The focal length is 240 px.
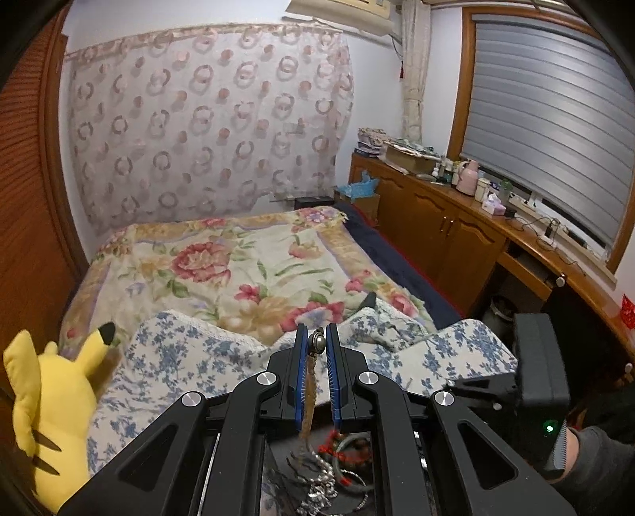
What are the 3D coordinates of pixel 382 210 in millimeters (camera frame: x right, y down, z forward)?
(520, -477, 1856)

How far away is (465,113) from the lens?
4.385ft

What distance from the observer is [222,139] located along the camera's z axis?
1531mm

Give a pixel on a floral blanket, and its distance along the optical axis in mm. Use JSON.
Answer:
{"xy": [237, 261], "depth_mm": 957}

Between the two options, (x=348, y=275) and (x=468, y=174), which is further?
(x=468, y=174)

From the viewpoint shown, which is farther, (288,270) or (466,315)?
(466,315)

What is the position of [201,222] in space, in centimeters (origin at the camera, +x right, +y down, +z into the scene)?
(-61.1, -24.9, 116.9)

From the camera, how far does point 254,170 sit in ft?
5.858

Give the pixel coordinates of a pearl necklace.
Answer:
[308, 390]

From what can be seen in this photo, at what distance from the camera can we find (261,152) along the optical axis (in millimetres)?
1722

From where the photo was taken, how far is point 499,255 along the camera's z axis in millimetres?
1044

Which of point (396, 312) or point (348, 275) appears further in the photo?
point (348, 275)

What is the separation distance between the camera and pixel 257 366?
0.575 metres

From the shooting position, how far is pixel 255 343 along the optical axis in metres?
0.626

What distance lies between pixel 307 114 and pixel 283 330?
5.633 ft

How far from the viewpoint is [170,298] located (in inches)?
28.92

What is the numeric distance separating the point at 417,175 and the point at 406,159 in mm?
141

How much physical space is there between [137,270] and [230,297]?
0.452 meters

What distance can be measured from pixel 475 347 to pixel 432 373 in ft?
0.379
